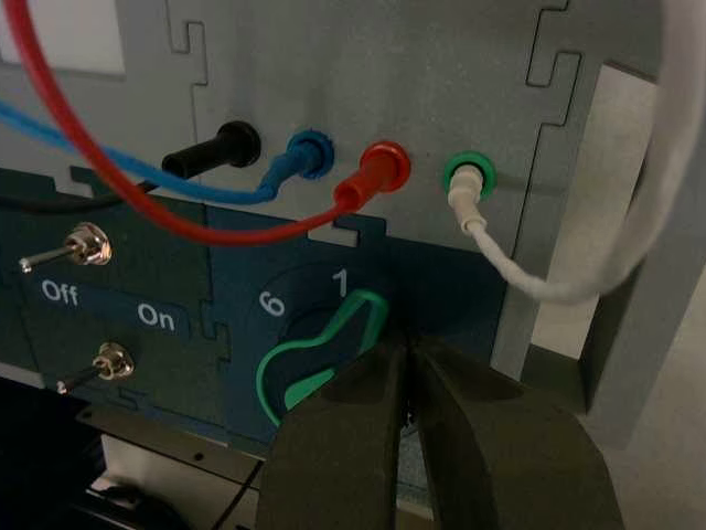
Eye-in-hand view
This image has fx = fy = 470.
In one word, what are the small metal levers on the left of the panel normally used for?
Switching
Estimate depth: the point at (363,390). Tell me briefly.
It's roughly 96 millimeters from the lens.
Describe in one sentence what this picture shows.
A dark gripper is in front of a grey and dark blue panel with coloured cables plugged into sockets, metal toggle switches and a green-outlined dial.
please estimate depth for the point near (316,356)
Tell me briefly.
Depth: 147 millimeters.
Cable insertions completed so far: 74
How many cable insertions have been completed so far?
74 insertions
